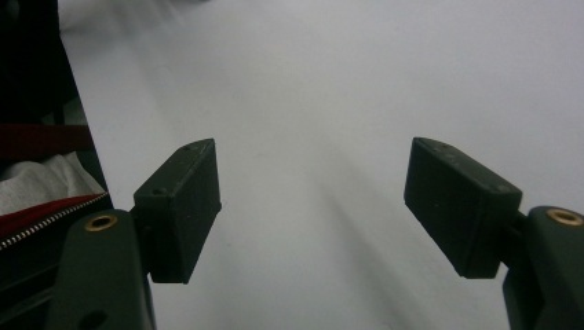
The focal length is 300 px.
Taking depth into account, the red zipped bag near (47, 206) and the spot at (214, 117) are 0.143 metres apart.
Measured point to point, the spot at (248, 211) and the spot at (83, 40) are 0.310 metres apart.
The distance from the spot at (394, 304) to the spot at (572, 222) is 0.093 metres.
